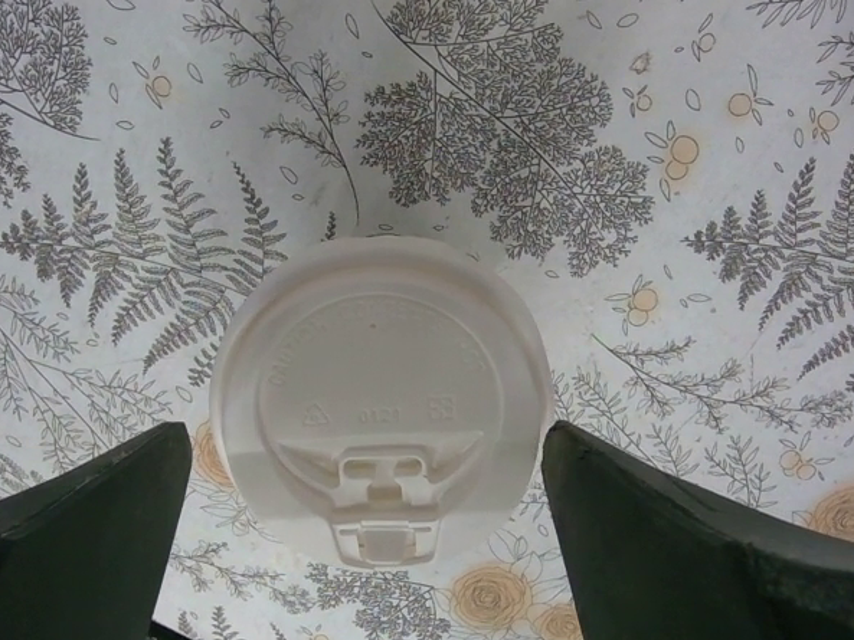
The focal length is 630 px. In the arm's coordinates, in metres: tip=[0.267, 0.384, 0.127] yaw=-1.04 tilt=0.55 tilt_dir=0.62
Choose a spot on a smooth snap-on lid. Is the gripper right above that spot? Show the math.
Smooth snap-on lid: at (383, 373)
Going straight down, the gripper lands at: (363, 422)
Error right in the image: about 0.005 m
Error up in the image: about 0.013 m
Image right, in the arm's axes = (cos(yaw), sin(yaw)) = (cos(-1.04), sin(-1.04)) = (0.506, -0.862)
Image up, in the arm's axes = (-sin(yaw), cos(yaw)) = (0.862, 0.506)
Move = error right * image right + error up * image up = 0.005 * (0.506, -0.862) + 0.013 * (0.862, 0.506) = (0.014, 0.002) m
New position = tip + move = (0.267, 0.384) + (0.014, 0.002) = (0.281, 0.386) m
Distance to move = sqrt(0.014^2 + 0.002^2) = 0.014 m
Lined up (within 0.02 m)? 0.014 < 0.02, so yes
